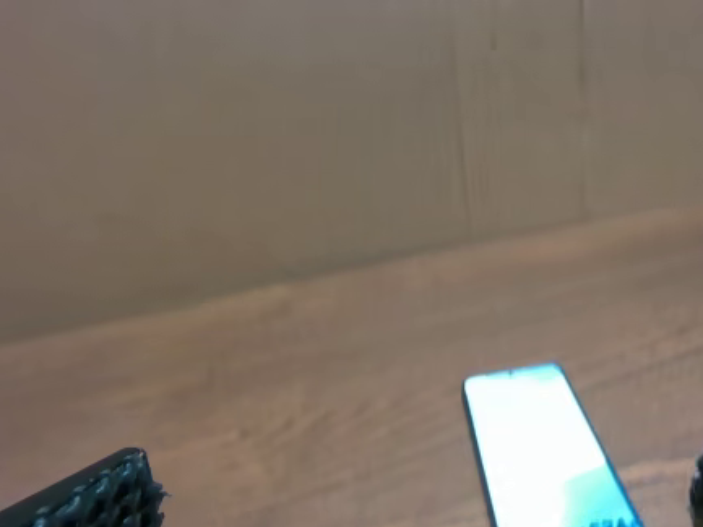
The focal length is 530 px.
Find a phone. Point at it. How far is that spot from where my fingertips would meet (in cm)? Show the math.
Where the fingertips would meet: at (405, 479), depth: about 9.5 cm
Phone: at (565, 519), depth: about 28.4 cm
Ahead = object depth - fingertip depth = 28.4 - 9.5 = 18.9 cm
Right of the fingertips: about 8.5 cm
Down from the fingertips: about 8.9 cm
Straight-line distance = sqrt(ahead^2 + right^2 + down^2) = sqrt(18.9^2 + 8.5^2 + 8.9^2) = 22.6 cm
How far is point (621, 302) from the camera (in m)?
0.479
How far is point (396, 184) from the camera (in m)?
0.614
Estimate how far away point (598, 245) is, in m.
0.593
